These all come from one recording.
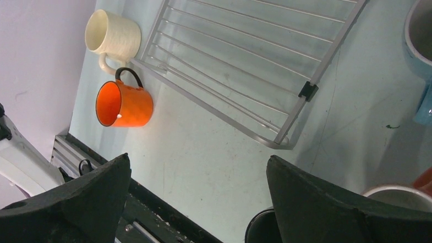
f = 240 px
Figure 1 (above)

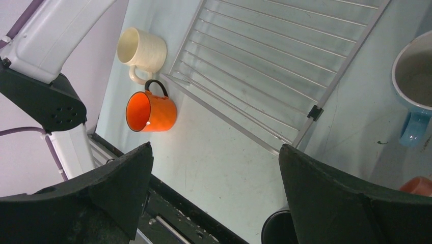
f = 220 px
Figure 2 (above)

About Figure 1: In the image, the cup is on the left.
